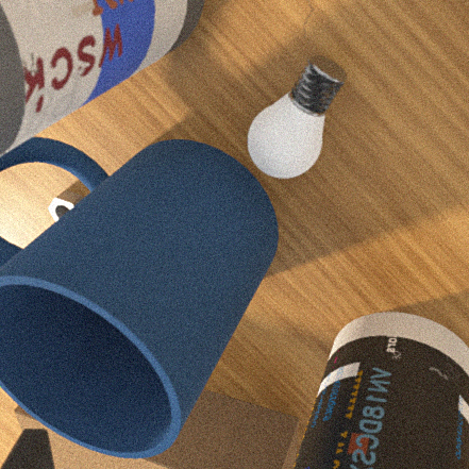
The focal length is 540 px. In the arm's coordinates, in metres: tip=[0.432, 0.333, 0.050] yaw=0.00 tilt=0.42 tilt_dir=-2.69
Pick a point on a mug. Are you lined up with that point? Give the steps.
Mug: pixel (130, 266)
Spot straight below the gripper: (374, 182)
Offset right in the image ~ -0.057 m
Offset up in the image ~ 0.001 m
Image right, in the arm's axes = (cos(yaw), sin(yaw)) = (cos(0.00), sin(0.00)) = (1.000, 0.000)
Image up, in the arm's axes = (-sin(yaw), cos(yaw)) = (0.000, 1.000)
Move = offset right * image right + offset up * image up = -0.057 * (1.000, 0.000) + 0.001 * (0.000, 1.000) = (-0.057, 0.001) m
Goal = tip + move = (0.432, 0.333) + (-0.057, 0.001) = (0.375, 0.334) m
Length of the move = sqrt((-0.057)**2 + 0.001**2) = 0.057 m
Lined up (within 0.02 m)? 0.057 >= 0.02, so no
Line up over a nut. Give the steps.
Nut: pixel (63, 201)
Spot straight below the gripper: (374, 182)
Offset right in the image ~ -0.138 m
Offset up in the image ~ -0.034 m
Image right, in the arm's axes = (cos(yaw), sin(yaw)) = (cos(0.00), sin(0.00)) = (1.000, 0.000)
Image up, in the arm's axes = (-sin(yaw), cos(yaw)) = (0.000, 1.000)
Move = offset right * image right + offset up * image up = -0.138 * (1.000, 0.000) + (-0.034) * (0.000, 1.000) = (-0.138, -0.034) m
Goal = tip + move = (0.432, 0.333) + (-0.138, -0.034) = (0.294, 0.299) m
Length of the move = sqrt((-0.138)**2 + (-0.034)**2) = 0.142 m
Lined up before the move (within 0.02 m)? 0.142 >= 0.02, so no
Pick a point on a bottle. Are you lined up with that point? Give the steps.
Bottle: pixel (7, 69)
Spot straight below the gripper: (374, 182)
Offset right in the image ~ -0.065 m
Offset up in the image ~ 0.063 m
Image right, in the arm's axes = (cos(yaw), sin(yaw)) = (cos(0.00), sin(0.00)) = (1.000, 0.000)
Image up, in the arm's axes = (-sin(yaw), cos(yaw)) = (0.000, 1.000)
Move = offset right * image right + offset up * image up = -0.065 * (1.000, 0.000) + 0.063 * (0.000, 1.000) = (-0.065, 0.063) m
Goal = tip + move = (0.432, 0.333) + (-0.065, 0.063) = (0.367, 0.396) m
Length of the move = sqrt((-0.065)**2 + 0.063**2) = 0.091 m
Lined up (within 0.02 m)? 0.091 >= 0.02, so no
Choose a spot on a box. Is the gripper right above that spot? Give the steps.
Box: pixel (195, 467)
Spot straight below the gripper: (374, 182)
Offset right in the image ~ -0.057 m
Offset up in the image ~ -0.148 m
Image right, in the arm's axes = (cos(yaw), sin(yaw)) = (cos(0.00), sin(0.00)) = (1.000, 0.000)
Image up, in the arm's axes = (-sin(yaw), cos(yaw)) = (0.000, 1.000)
Move = offset right * image right + offset up * image up = -0.057 * (1.000, 0.000) + (-0.148) * (0.000, 1.000) = (-0.057, -0.148) m
Goal = tip + move = (0.432, 0.333) + (-0.057, -0.148) = (0.375, 0.185) m
Length of the move = sqrt((-0.057)**2 + (-0.148)**2) = 0.159 m
Lined up (within 0.02 m)? 0.159 >= 0.02, so no
